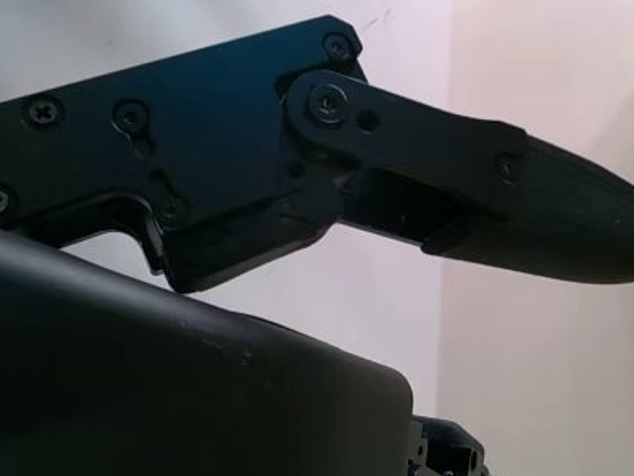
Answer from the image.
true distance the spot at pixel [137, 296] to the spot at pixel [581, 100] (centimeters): 72
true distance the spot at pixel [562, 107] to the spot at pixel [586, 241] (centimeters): 67
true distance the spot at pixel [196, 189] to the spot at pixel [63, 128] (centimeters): 2
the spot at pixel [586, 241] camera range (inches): 4
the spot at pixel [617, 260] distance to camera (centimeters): 10
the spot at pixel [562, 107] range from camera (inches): 28
